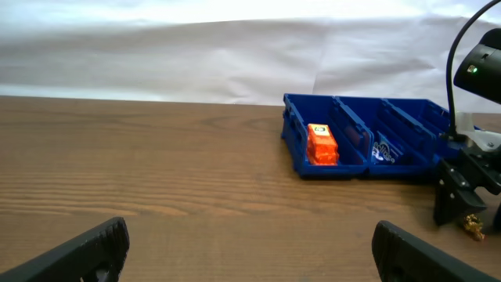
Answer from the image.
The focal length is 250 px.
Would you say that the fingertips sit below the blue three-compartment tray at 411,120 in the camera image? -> Yes.
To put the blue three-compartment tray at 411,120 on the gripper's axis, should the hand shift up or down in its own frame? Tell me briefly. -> It's down.
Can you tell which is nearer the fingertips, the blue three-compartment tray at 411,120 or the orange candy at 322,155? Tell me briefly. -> The orange candy sits closer.
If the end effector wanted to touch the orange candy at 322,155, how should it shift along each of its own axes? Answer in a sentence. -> It's 106 mm to the right, 127 mm down and 290 mm forward in the gripper's frame.
